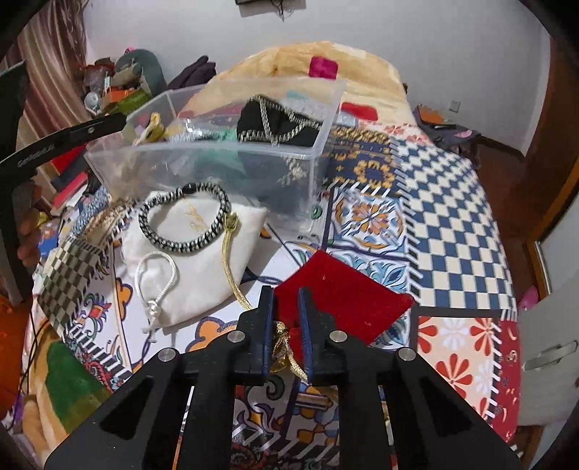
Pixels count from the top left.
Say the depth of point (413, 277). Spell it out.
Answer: One hundred forty-two millimetres
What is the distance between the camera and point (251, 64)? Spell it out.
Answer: Five hundred seventy millimetres
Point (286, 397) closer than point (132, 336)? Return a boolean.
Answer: True
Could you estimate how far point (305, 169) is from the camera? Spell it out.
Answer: One hundred nineteen millimetres
